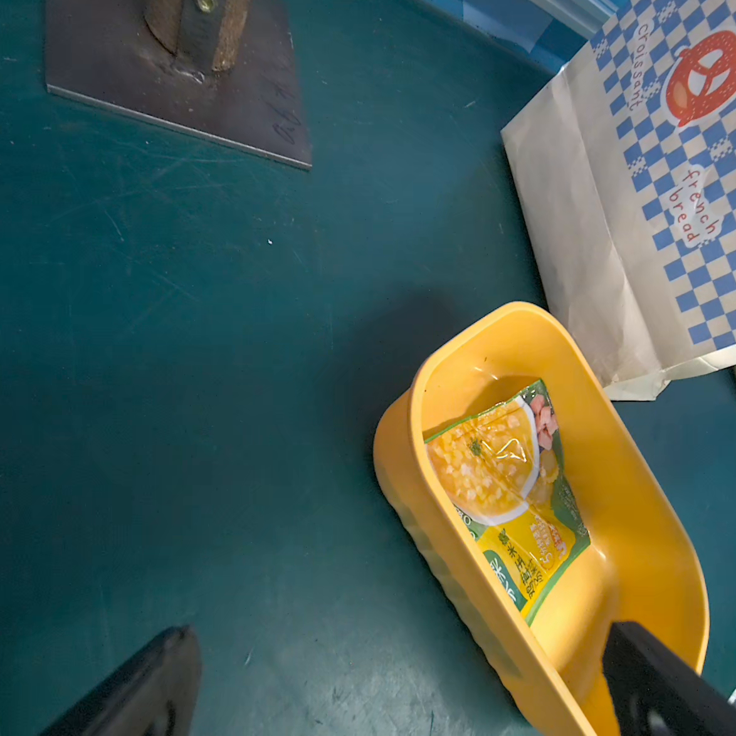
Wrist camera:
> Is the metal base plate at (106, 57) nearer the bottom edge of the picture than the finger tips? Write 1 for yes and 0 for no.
0
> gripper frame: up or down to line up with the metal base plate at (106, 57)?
up
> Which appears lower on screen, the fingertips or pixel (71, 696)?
pixel (71, 696)
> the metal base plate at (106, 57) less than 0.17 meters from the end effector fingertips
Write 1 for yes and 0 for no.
0
